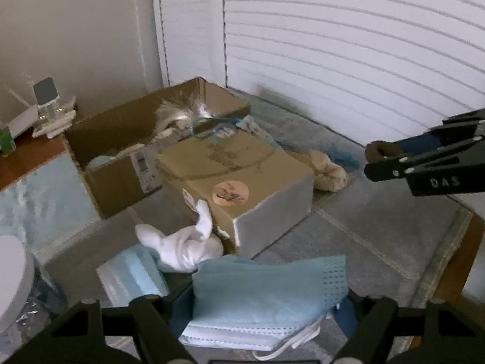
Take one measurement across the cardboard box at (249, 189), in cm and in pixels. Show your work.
Physical span ≈ 12.8 cm
Edges: (200, 138), (288, 229)
Span in pixels = √((288 - 200)² + (229 - 138)²) = 127 px
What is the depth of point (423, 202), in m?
0.308
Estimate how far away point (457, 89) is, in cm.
25.6
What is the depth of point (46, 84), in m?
0.535
